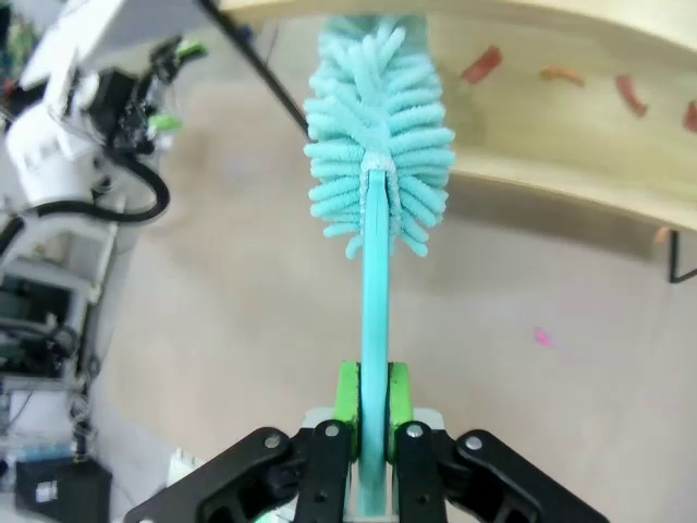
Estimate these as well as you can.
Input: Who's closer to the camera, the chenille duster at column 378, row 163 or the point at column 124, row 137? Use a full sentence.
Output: Out of the chenille duster at column 378, row 163 and the point at column 124, row 137, closest to the camera is the chenille duster at column 378, row 163.
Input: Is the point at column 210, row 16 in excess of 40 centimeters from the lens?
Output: No
